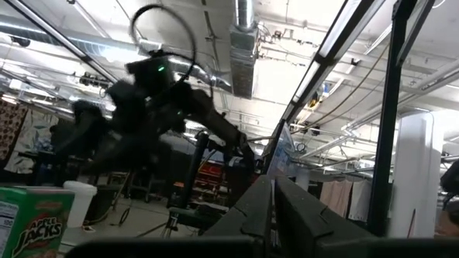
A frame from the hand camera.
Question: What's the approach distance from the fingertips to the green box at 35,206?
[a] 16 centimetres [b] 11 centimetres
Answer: a

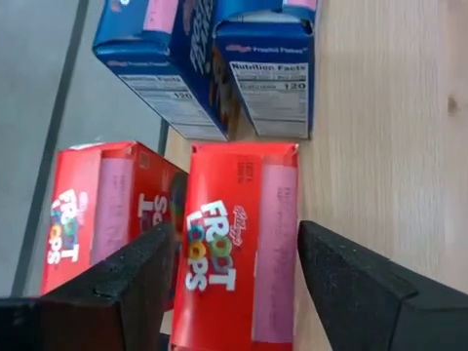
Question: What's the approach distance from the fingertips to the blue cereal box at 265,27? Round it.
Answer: 4 centimetres

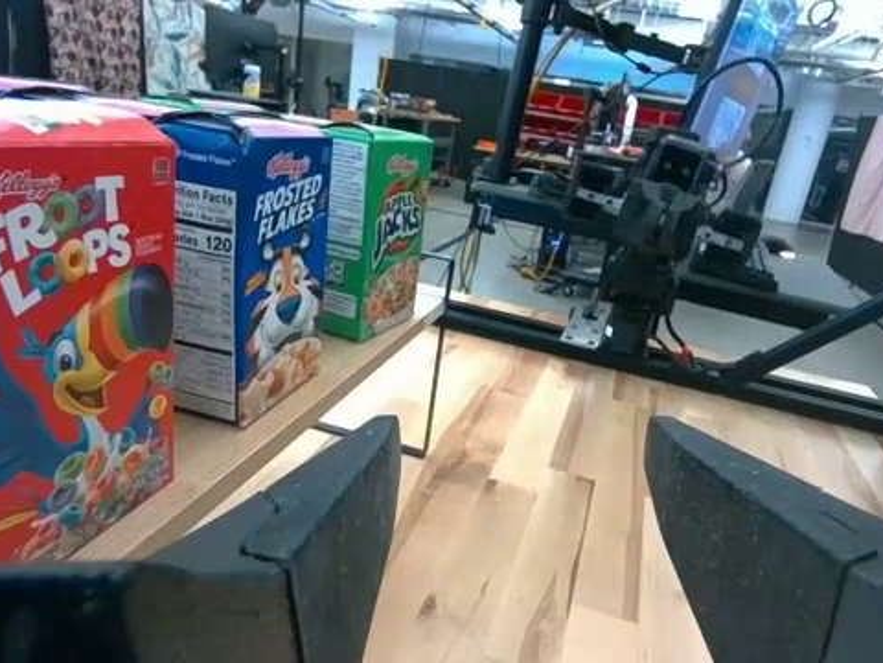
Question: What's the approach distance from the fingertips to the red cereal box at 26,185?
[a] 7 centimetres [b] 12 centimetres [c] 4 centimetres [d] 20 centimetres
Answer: c

